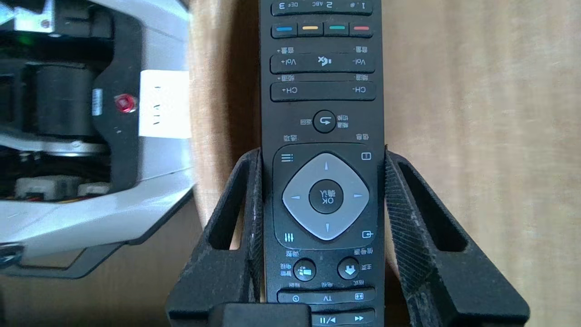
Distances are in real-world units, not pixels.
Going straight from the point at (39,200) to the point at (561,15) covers 691 millimeters.
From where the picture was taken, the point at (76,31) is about 482 millimeters away.
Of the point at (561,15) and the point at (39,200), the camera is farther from the point at (39,200).
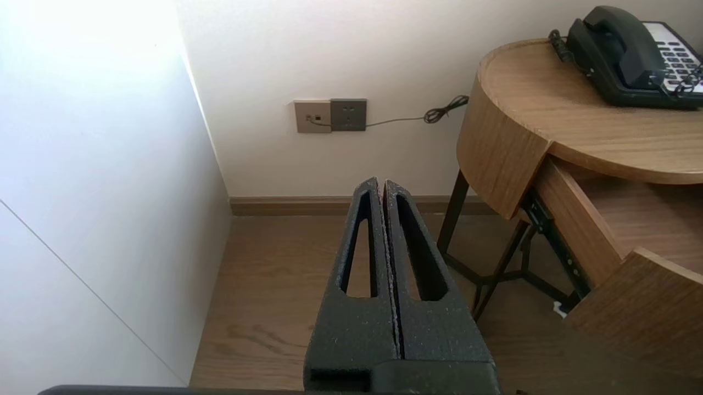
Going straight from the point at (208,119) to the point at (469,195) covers 797 millimeters.
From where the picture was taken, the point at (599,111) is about 520 millimeters away.
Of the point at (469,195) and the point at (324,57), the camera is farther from the point at (469,195).
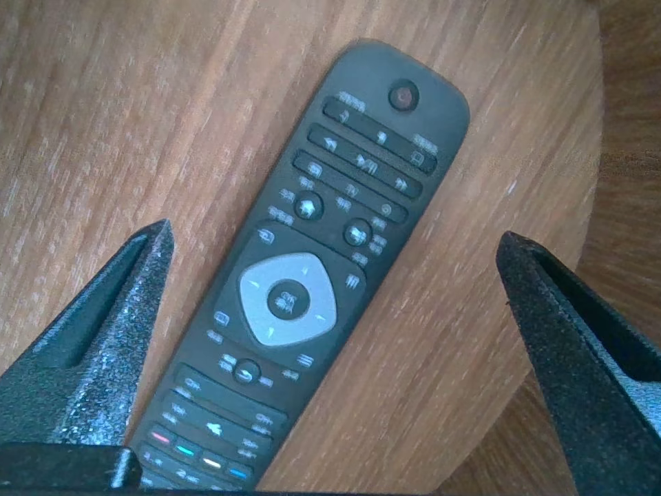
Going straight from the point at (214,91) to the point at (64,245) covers 81 millimeters.
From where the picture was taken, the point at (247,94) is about 158 millimeters away.
